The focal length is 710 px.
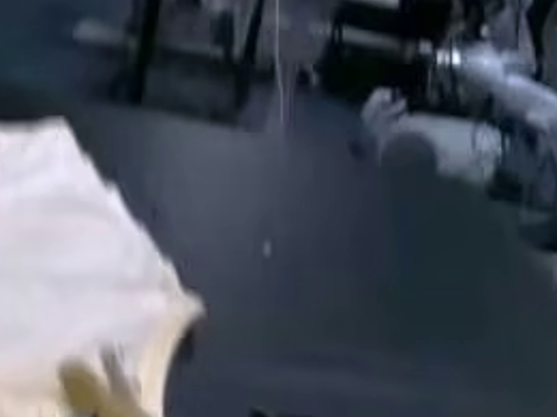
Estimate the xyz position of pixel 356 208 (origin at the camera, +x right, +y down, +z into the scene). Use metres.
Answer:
(0.062, 0.001, 0.614)

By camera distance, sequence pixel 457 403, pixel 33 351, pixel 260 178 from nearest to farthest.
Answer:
1. pixel 33 351
2. pixel 457 403
3. pixel 260 178

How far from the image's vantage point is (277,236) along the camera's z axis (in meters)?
0.535

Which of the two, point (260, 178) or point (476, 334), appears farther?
point (260, 178)

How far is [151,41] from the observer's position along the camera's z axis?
243.9 centimetres

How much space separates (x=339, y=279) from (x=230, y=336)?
0.119 metres

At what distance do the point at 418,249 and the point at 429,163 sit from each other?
233.9 cm

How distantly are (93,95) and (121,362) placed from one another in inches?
109.48

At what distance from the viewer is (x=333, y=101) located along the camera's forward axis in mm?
3771

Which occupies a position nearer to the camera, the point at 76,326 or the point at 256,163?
the point at 76,326

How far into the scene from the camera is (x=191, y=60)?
3727 millimetres

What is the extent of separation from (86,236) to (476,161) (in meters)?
2.502

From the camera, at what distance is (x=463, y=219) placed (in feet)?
2.148

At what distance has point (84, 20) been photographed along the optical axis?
396.1 cm

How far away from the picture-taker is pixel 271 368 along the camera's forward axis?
1.303 feet

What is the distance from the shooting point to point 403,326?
475mm

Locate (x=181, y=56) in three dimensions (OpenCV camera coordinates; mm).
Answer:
(-521, -794, 3734)

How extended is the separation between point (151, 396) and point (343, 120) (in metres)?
3.288

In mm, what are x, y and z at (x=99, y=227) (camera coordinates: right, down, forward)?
(-120, 13, 462)

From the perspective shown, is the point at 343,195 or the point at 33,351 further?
the point at 343,195

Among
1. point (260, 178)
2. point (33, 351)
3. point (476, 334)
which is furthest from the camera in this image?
point (260, 178)

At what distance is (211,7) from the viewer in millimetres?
4056

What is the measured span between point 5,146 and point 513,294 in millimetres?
400
